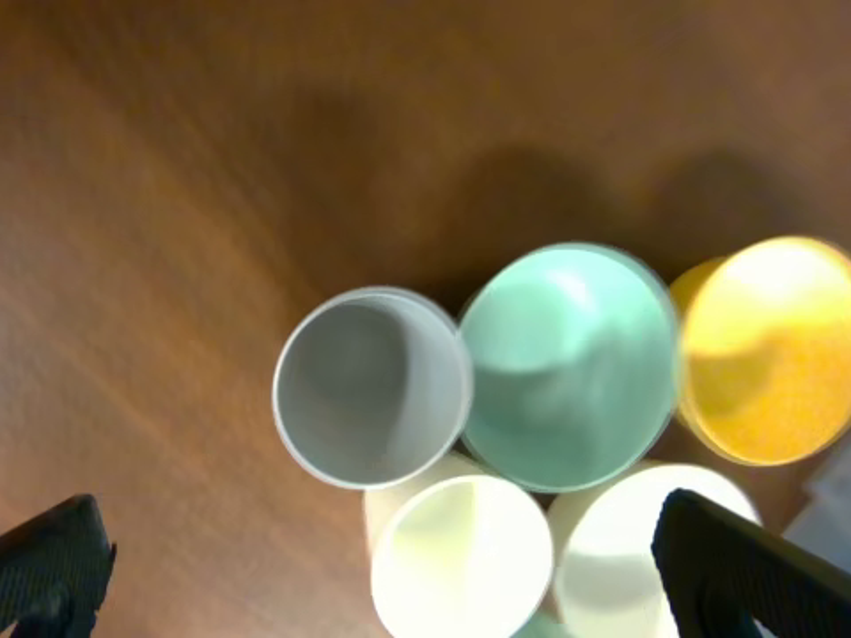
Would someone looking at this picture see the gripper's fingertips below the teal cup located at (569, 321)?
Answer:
yes
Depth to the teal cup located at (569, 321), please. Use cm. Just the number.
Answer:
32.2
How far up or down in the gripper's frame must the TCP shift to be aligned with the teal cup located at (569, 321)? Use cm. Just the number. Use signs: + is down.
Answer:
7.0
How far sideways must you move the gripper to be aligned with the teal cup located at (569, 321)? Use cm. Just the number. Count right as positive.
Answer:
10.1
